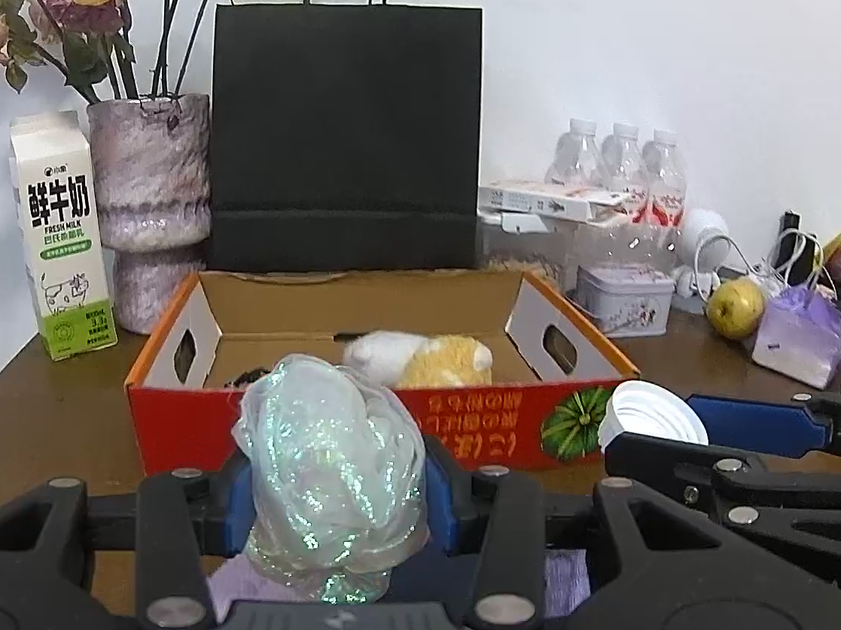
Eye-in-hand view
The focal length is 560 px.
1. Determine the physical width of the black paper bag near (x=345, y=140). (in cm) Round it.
Around 25 cm.
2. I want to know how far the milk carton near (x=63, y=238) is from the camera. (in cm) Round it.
Around 47 cm.
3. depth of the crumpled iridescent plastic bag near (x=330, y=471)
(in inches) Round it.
Around 5 in.
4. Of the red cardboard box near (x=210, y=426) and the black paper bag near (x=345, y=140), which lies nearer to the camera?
The red cardboard box.
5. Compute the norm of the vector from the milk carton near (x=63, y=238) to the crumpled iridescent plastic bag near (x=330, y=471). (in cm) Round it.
Around 45 cm.
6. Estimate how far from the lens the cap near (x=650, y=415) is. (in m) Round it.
Around 0.17 m.
